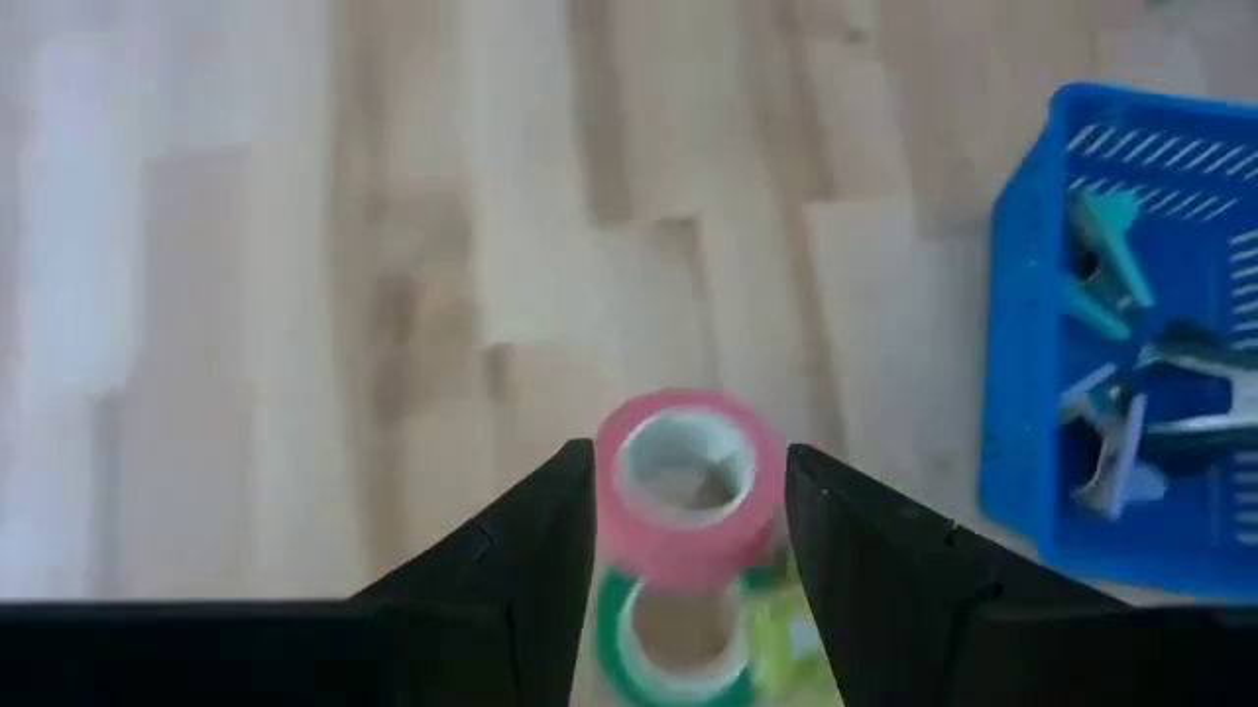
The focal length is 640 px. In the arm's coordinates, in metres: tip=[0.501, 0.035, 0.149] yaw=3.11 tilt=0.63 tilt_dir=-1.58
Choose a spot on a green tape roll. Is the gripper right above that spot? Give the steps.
Green tape roll: at (622, 651)
Where the gripper would land: (669, 511)
Offset right in the image ≈ -0.018 m
Offset up in the image ≈ -0.050 m
Image right, in the arm's axes = (cos(yaw), sin(yaw)) = (cos(3.11), sin(3.11)) = (-1.000, 0.032)
Image up, in the arm's axes = (-sin(yaw), cos(yaw)) = (-0.032, -1.000)
Move = offset right * image right + offset up * image up = -0.018 * (-1.000, 0.032) + (-0.050) * (-0.032, -1.000) = (0.020, 0.049) m
Target = tip + move = (0.501, 0.035) + (0.020, 0.049) = (0.521, 0.084) m
Length of the move = sqrt(0.020^2 + 0.049^2) = 0.053 m
Lined up (within 0.02 m)? 0.053 >= 0.02, so no
